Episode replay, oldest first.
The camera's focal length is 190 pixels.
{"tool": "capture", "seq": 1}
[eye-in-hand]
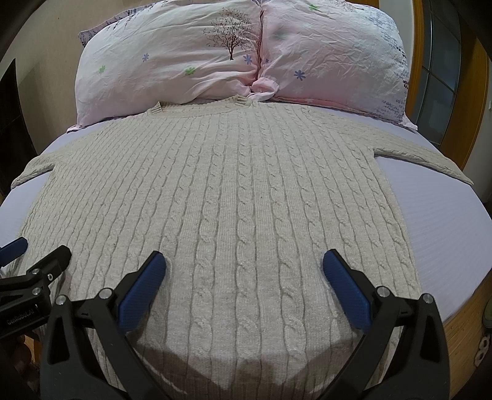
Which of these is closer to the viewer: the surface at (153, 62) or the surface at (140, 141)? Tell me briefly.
The surface at (140, 141) is in front.
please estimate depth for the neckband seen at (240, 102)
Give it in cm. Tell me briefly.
Approximately 34.4 cm.
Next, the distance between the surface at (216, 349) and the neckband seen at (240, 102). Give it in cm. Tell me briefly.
Best guess: 38.4 cm.
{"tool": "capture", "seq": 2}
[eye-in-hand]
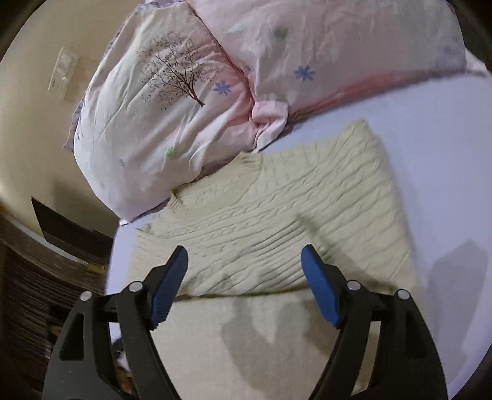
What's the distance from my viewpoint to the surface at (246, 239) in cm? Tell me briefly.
Depth: 19.5 cm.
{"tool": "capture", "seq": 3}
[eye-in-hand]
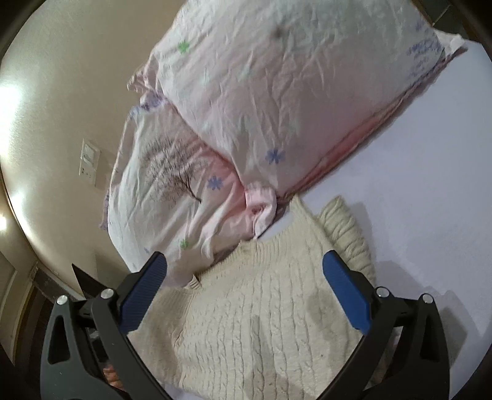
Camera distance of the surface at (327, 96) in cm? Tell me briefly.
Approximately 17.5 cm.
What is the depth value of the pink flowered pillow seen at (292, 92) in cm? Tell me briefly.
17.9 cm from the camera.
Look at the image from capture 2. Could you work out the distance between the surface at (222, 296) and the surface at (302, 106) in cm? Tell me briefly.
Around 25.3 cm.
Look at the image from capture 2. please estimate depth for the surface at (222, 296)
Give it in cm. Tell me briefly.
Looks like 17.3 cm.
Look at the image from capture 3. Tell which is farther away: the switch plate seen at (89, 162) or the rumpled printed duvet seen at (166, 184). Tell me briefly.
My answer is the switch plate.
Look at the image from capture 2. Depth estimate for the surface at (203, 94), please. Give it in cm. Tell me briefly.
Roughly 23.0 cm.
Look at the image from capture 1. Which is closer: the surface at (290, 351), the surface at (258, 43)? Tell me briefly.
The surface at (290, 351).
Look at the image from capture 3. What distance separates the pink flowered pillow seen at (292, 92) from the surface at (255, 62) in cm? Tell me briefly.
That's roughly 5.4 cm.
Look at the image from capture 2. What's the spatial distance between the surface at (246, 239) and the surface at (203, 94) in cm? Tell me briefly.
It's about 20.1 cm.
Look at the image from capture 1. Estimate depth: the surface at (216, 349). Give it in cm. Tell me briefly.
Close to 6.8 cm.
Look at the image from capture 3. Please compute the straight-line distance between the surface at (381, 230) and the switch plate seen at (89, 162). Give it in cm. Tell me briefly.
My estimate is 84.7 cm.
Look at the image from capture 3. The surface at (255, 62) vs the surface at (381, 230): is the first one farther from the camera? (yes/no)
yes
